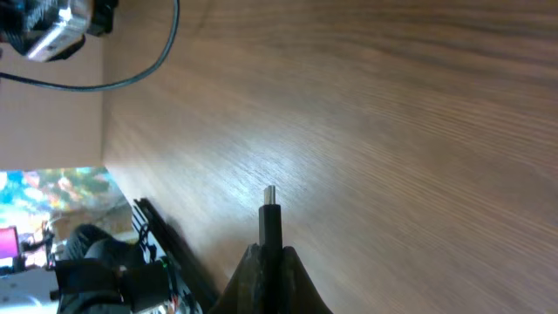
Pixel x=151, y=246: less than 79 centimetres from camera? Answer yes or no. yes
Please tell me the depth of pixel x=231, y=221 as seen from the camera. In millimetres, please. 342 millimetres, roughly.
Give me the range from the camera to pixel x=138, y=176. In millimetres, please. Looks like 586 millimetres.
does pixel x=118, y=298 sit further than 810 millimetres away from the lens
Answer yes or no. no
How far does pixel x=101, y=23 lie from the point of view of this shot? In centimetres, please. It's roughly 19 centimetres from the lens.
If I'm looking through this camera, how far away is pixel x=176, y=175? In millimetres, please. The depth is 447 millimetres.
